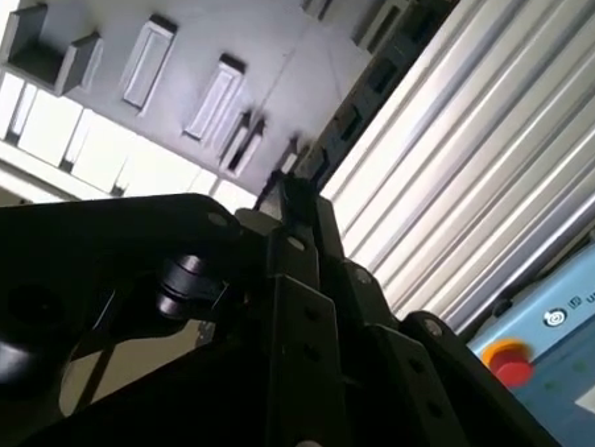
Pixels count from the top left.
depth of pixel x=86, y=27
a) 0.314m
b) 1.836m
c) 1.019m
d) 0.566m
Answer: a) 0.314m
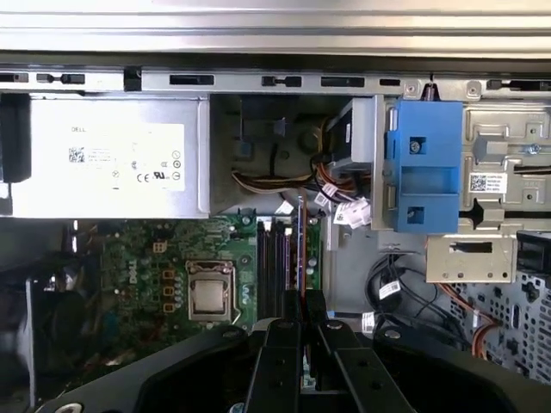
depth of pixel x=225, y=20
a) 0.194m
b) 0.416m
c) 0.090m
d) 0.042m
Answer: a) 0.194m
